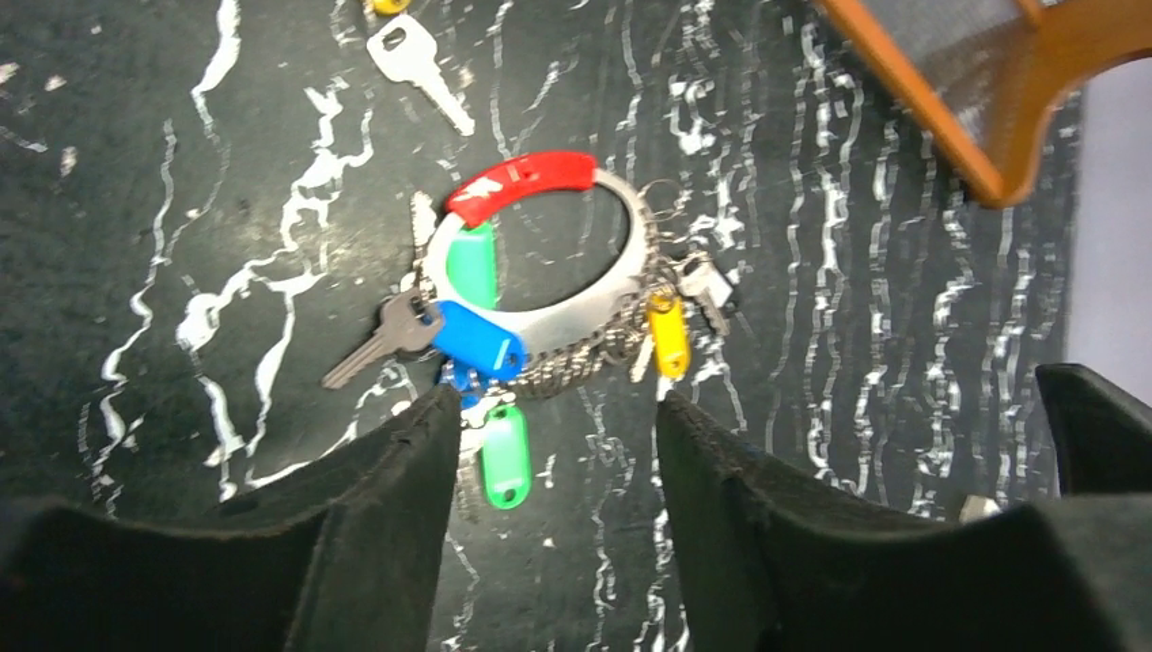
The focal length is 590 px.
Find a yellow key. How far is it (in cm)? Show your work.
Position in the image: (666, 306)
Edge pixels: (661, 293), (677, 380)
Size in the image = √((677 − 661)² + (380 − 293)²) = 88 px
Real size ≈ 4.9 cm
Distance from the camera = focal length × real size ÷ size in the image = 590 × 4.9 ÷ 88 = 32.9 cm
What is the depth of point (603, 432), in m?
0.300
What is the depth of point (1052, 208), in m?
0.571
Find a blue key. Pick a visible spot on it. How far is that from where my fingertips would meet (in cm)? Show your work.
Where the fingertips would meet: pixel (555, 401), depth ≈ 14.9 cm
Blue key: pixel (485, 349), depth ≈ 24.5 cm
Ahead = object depth − fingertip depth = 24.5 − 14.9 = 9.6 cm
Right of the fingertips ≈ -3.1 cm
Down from the fingertips ≈ -1.0 cm
Distance = √(ahead² + right² + down²) = √(9.6² + (-3.1)² + (-1.0)²) = 10.1 cm
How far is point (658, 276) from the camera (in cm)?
31.6
